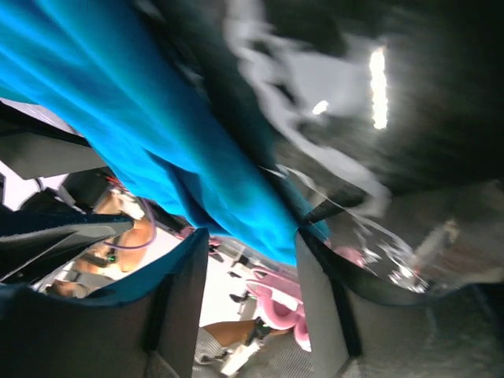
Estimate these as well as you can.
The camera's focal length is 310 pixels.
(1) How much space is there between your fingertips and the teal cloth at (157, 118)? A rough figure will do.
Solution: 3 inches
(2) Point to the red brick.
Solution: no red brick in this image
